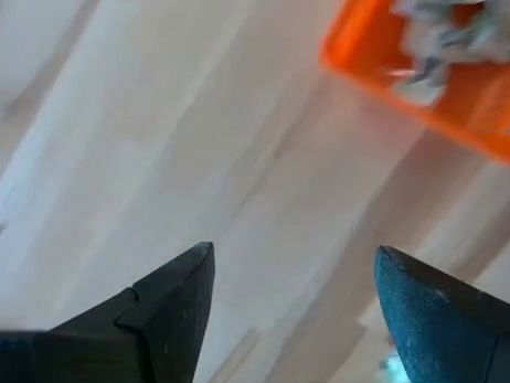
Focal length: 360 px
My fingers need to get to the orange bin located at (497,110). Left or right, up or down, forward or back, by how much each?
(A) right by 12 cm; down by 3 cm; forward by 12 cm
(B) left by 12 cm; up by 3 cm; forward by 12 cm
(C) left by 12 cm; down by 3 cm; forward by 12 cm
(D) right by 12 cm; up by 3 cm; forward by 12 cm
D
